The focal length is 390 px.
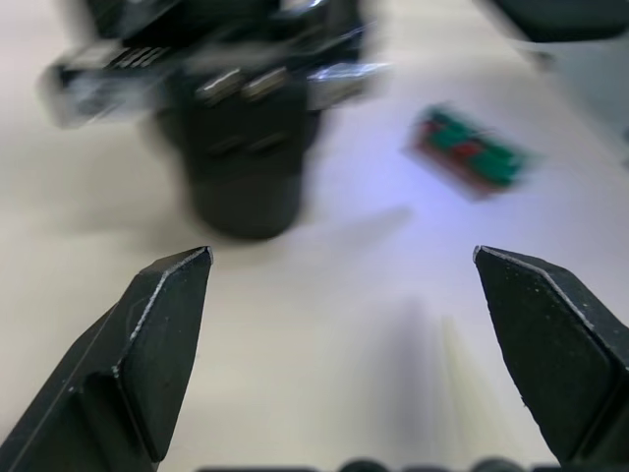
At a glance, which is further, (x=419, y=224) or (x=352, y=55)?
(x=419, y=224)

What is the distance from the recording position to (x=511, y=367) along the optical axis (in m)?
0.083

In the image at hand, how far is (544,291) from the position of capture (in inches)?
2.82

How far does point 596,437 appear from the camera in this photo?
0.061 metres

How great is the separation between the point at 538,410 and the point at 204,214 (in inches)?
4.26

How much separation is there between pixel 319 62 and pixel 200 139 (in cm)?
3.6

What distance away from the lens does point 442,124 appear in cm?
16.7

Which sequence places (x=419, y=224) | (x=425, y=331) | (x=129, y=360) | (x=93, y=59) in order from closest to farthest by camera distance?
(x=129, y=360), (x=93, y=59), (x=425, y=331), (x=419, y=224)

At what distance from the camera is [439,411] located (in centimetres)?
10.5

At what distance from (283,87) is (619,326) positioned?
8.2cm

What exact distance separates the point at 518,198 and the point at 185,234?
13.1cm

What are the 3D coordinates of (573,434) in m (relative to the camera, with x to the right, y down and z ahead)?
(0.045, 0.034, 0.065)

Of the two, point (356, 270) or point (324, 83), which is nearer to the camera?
point (324, 83)

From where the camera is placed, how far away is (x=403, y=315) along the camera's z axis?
0.399 feet

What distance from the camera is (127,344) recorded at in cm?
6.1

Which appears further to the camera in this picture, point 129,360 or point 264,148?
point 264,148

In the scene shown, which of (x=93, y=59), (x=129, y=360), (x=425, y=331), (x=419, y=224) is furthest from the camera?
(x=419, y=224)

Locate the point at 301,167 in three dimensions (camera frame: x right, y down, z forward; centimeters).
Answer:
(-0.4, -2.0, 11.6)

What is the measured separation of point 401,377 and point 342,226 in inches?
2.22

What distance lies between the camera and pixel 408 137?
0.177m

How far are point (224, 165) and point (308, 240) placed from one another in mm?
44

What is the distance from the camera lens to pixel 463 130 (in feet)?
0.538

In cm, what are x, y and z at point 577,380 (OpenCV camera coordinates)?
(4.4, 2.4, 6.4)
